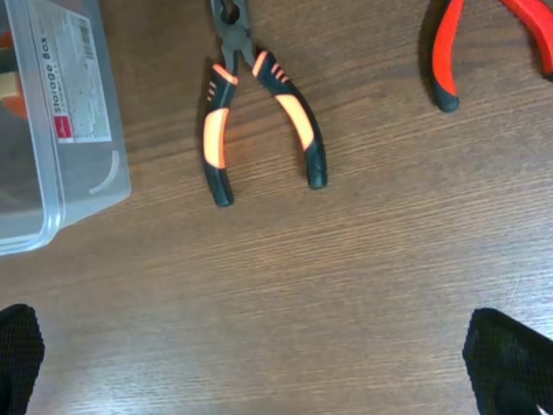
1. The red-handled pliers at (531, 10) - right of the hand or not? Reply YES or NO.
YES
